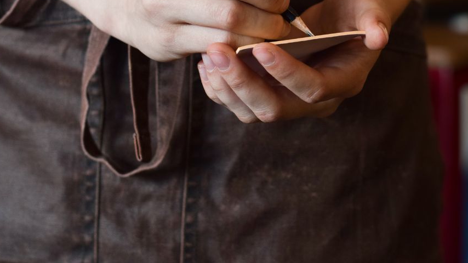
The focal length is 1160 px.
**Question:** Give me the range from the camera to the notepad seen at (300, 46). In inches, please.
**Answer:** Approximately 24.0 in

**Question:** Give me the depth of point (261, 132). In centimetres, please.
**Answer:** Approximately 72.1 cm

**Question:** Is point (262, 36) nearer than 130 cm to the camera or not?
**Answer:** Yes

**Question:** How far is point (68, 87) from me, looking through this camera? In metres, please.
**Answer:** Approximately 0.723 m

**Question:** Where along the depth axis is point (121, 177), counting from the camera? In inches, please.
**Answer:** Approximately 28.1 in

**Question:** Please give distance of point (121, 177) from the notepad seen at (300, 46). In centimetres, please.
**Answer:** Approximately 17.1 cm

